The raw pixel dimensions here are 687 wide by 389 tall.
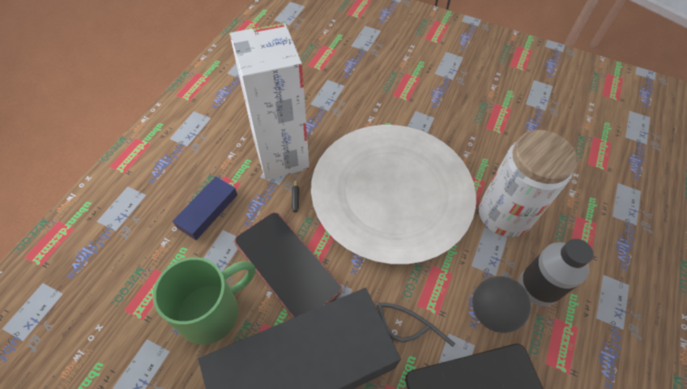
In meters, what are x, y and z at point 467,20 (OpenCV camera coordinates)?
(0.244, -0.341, 0.870)

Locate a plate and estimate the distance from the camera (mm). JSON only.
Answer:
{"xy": [393, 194], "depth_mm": 646}

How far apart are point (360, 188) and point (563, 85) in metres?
0.426

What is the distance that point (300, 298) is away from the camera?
55.5 centimetres

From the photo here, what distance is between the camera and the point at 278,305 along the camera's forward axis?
1.833ft

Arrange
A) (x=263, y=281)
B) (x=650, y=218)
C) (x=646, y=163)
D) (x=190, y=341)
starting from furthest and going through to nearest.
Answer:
(x=646, y=163) → (x=650, y=218) → (x=263, y=281) → (x=190, y=341)

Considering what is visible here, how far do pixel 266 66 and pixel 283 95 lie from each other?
0.045 meters

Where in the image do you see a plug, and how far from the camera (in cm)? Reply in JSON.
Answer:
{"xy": [295, 197], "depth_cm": 63.2}

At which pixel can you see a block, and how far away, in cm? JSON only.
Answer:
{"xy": [205, 207], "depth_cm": 60.8}

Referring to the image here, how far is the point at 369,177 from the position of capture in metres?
0.661

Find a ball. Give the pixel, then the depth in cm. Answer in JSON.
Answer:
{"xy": [501, 304], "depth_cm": 50.1}

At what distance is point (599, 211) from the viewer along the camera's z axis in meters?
0.645

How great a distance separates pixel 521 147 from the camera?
514 mm

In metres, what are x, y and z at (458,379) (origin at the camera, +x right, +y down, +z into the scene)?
(0.132, 0.213, 0.509)

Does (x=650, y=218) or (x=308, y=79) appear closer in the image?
(x=650, y=218)

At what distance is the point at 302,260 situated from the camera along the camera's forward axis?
0.583m

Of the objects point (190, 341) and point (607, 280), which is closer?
point (190, 341)

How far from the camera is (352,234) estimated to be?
601 mm

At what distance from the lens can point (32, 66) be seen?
164.2 cm

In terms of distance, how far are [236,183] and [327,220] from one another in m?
0.152

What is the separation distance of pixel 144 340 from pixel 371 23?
0.671 meters
